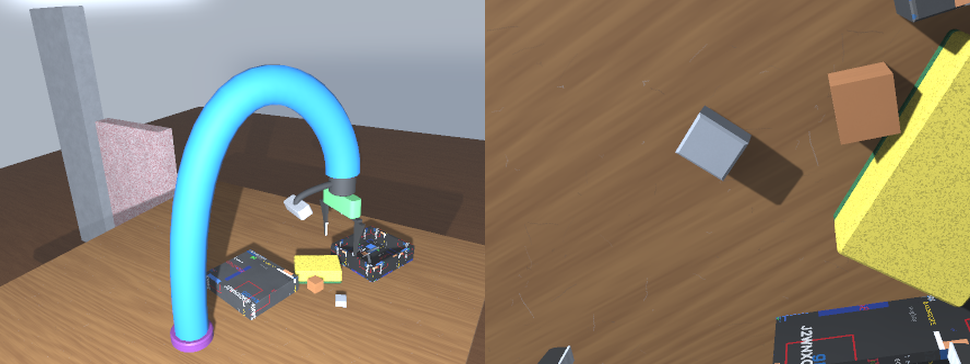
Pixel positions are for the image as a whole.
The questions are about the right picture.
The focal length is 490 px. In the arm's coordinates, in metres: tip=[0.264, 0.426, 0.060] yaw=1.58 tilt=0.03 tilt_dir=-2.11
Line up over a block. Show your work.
Block: at (713, 143)
Where the gripper would land: (781, 164)
Offset right in the image ≈ -0.031 m
Offset up in the image ≈ 0.017 m
Image right, in the arm's axes = (cos(yaw), sin(yaw)) = (cos(1.58), sin(1.58)) = (-0.009, 1.000)
Image up, in the arm's axes = (-sin(yaw), cos(yaw)) = (-1.000, -0.009)
Move = offset right × image right + offset up × image up = -0.031 × (-0.009, 1.000) + 0.017 × (-1.000, -0.009) = (-0.017, -0.031) m
Target = tip + move = (0.264, 0.426) + (-0.017, -0.031) = (0.247, 0.395) m
Distance to move = √((-0.017)² + (-0.031)²) = 0.035 m
Lined up before moving (within 0.02 m)? 0.035 ≥ 0.02, so no
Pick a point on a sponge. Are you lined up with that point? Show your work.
Sponge: at (965, 170)
Where the gripper would land: (781, 164)
Offset right in the image ≈ 0.082 m
Offset up in the image ≈ 0.011 m
Image right, in the arm's axes = (cos(yaw), sin(yaw)) = (cos(1.58), sin(1.58)) = (-0.009, 1.000)
Image up, in the arm's axes = (-sin(yaw), cos(yaw)) = (-1.000, -0.009)
Move = offset right × image right + offset up × image up = 0.082 × (-0.009, 1.000) + 0.011 × (-1.000, -0.009) = (-0.012, 0.082) m
Target = tip + move = (0.264, 0.426) + (-0.012, 0.082) = (0.252, 0.508) m
Distance to move = √((-0.012)² + 0.082²) = 0.083 m
Lined up (within 0.02 m)? 0.083 ≥ 0.02, so no
